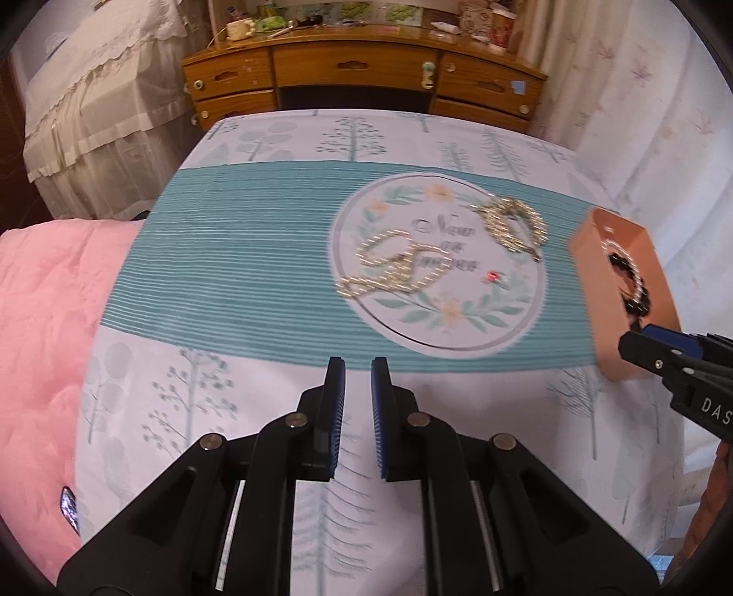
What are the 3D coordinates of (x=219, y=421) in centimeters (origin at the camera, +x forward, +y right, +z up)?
(16.2, -9.7, -9.1)

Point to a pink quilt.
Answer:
[46,321]

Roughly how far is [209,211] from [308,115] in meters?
0.228

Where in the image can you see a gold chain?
(513, 224)

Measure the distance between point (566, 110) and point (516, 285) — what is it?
0.716 m

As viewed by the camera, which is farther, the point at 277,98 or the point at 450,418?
the point at 277,98

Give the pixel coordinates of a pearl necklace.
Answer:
(393, 269)

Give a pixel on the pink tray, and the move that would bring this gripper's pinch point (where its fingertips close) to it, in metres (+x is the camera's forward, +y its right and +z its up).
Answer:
(591, 247), offset (0.074, 0.226, 0.075)

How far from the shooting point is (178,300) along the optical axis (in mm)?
207

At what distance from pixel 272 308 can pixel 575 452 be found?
0.270 metres

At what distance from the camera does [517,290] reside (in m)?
0.217

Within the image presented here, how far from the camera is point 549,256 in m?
0.238

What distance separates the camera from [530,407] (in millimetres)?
167

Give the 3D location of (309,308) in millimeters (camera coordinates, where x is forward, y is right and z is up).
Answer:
(208, -38, -15)

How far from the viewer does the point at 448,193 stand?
276 mm

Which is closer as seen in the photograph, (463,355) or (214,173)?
(463,355)

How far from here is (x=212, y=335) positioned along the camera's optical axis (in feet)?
0.637

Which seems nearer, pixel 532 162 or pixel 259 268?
pixel 259 268

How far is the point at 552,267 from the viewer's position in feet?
0.758

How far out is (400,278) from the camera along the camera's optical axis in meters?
0.221

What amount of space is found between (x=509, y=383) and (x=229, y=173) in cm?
35.9
